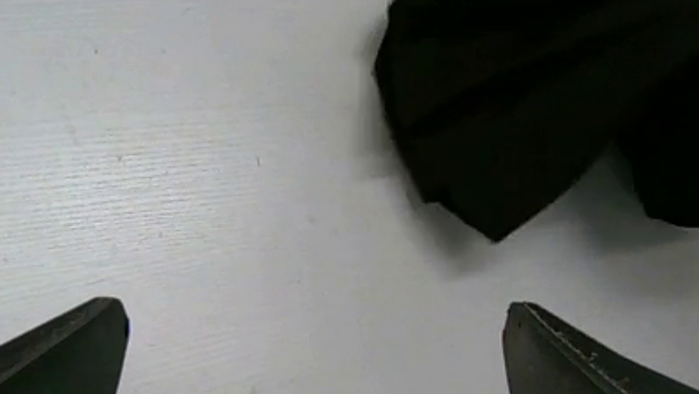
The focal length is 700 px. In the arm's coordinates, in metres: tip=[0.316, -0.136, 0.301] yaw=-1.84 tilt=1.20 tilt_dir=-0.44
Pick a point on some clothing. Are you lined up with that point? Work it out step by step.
Clothing: pixel (544, 73)
Spot straight below the gripper: (133, 390)
Offset right in the image ≈ 0.235 m
Offset up in the image ≈ 0.205 m
Image right, in the arm's axes = (cos(yaw), sin(yaw)) = (cos(-1.84), sin(-1.84)) = (-0.266, -0.964)
Image up, in the arm's axes = (-sin(yaw), cos(yaw)) = (0.964, -0.266)
Move = offset right · image right + offset up · image up = 0.235 · (-0.266, -0.964) + 0.205 · (0.964, -0.266) = (0.135, -0.281) m
New position = tip + move = (0.316, -0.136) + (0.135, -0.281) = (0.451, -0.417) m
Distance to move = √(0.135² + (-0.281)²) = 0.312 m
Lined up (within 0.02 m)? 0.312 ≥ 0.02, so no
